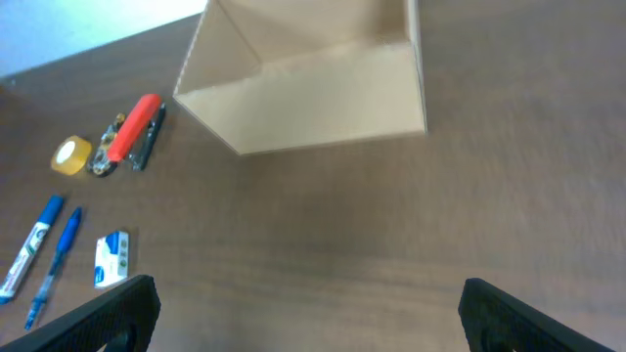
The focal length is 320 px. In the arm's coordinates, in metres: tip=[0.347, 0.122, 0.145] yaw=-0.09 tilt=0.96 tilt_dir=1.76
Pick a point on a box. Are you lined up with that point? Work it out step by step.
Box: at (300, 77)
Going straight down, the gripper lands at: (392, 318)
Error right in the picture ≈ -0.034 m
Error up in the picture ≈ 0.158 m
Picture right, in the arm's axes = (cos(yaw), sin(yaw)) = (cos(-0.09), sin(-0.09)) = (0.996, -0.090)
Picture up, in the arm's axes = (-sin(yaw), cos(yaw)) = (0.090, 0.996)
Move = error right × picture right + error up × picture up = -0.034 × (0.996, -0.090) + 0.158 × (0.090, 0.996) = (-0.020, 0.160) m
Goal = tip + move = (0.347, 0.122) + (-0.020, 0.160) = (0.327, 0.282) m
Length of the move = √((-0.020)² + 0.160²) = 0.161 m
Lined up (within 0.02 m)? 0.161 ≥ 0.02, so no
